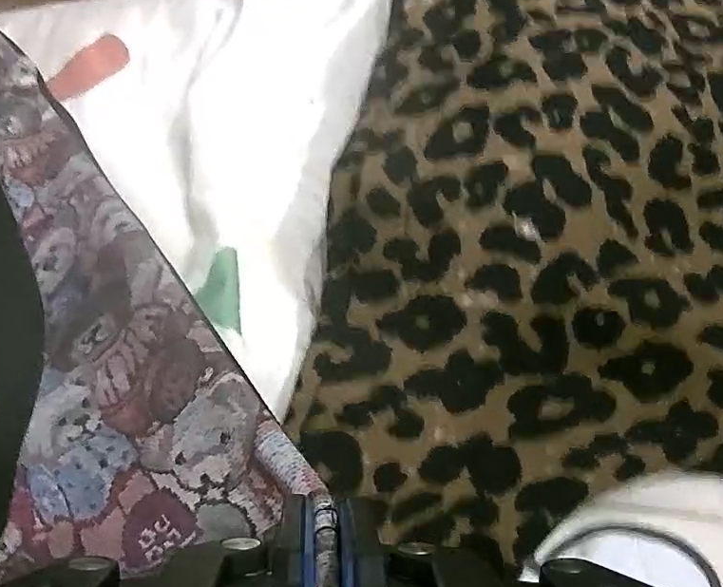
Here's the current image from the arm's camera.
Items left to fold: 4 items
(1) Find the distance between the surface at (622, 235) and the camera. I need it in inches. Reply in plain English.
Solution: Roughly 9.6 in.
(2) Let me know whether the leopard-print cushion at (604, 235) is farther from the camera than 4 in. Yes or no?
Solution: yes
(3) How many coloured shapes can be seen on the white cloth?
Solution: Two shapes
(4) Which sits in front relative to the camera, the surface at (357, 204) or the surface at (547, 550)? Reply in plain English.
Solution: The surface at (547, 550).
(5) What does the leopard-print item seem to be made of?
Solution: It seems to be made of soft fabric.
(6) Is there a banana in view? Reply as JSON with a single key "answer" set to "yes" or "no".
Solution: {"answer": "no"}
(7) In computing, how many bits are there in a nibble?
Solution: Four bits
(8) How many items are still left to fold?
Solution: 4 items
